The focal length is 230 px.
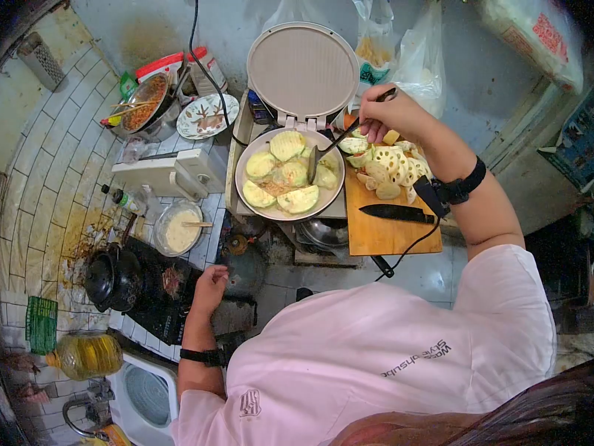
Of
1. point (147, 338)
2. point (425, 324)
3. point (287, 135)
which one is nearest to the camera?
point (425, 324)

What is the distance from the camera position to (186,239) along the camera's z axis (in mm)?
754

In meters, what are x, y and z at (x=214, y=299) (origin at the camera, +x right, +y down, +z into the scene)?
(-0.178, 0.165, 0.454)

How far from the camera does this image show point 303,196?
534mm

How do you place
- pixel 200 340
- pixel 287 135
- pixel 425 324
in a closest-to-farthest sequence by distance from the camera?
pixel 425 324
pixel 200 340
pixel 287 135

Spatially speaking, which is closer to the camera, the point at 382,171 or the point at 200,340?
the point at 200,340

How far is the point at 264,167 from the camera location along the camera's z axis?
56.2cm

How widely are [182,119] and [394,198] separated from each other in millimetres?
648

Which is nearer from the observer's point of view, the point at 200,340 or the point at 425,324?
the point at 425,324

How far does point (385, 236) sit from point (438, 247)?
0.155 metres

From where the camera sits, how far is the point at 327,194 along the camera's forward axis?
21.68 inches

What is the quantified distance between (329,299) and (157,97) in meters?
0.768

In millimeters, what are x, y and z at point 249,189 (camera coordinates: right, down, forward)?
(-117, -83, 550)

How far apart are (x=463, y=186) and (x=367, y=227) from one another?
0.974 ft

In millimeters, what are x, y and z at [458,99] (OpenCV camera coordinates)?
(554, -435, 555)

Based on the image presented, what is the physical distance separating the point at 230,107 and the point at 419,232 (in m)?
0.640

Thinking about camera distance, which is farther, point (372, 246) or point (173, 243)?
point (173, 243)

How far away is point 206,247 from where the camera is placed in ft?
2.509

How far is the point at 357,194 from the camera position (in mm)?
569

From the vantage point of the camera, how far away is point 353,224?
55.1 centimetres

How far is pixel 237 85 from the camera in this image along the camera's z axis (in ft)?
2.230

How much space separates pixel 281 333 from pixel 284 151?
0.438 metres

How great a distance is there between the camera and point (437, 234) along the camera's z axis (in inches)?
20.66
